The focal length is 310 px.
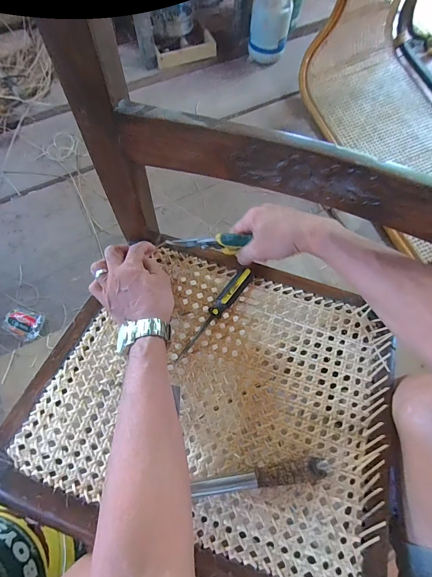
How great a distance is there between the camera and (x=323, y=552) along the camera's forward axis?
0.344 meters

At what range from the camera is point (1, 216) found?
39.62 inches

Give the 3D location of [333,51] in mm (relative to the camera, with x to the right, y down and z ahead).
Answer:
(446, -903, 1168)

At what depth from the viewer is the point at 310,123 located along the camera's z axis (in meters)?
1.157

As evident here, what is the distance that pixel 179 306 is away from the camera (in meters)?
0.446

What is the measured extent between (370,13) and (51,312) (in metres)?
1.518

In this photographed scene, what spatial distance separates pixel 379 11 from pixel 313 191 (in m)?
1.338

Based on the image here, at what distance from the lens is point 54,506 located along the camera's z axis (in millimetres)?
349

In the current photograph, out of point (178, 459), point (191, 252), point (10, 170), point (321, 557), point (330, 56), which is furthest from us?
point (330, 56)

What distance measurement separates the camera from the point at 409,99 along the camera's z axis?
1.131 meters

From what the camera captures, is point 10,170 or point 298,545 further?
point 10,170

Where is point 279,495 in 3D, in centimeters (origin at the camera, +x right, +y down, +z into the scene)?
(7.5, 24.4, 36.2)

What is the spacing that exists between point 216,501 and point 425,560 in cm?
24.4

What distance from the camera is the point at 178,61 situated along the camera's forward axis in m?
1.254

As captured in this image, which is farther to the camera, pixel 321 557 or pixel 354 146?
pixel 354 146

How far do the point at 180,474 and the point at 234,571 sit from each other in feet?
0.484

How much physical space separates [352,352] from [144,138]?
0.377 meters

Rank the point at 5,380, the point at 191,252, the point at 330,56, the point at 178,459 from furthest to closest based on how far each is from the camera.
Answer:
the point at 330,56 → the point at 5,380 → the point at 191,252 → the point at 178,459

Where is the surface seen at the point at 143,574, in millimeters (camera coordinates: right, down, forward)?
(-54, 213, 229)

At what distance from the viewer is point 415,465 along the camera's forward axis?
1.167ft

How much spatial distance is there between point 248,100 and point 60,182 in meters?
0.793

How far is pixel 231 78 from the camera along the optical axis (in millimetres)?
1310
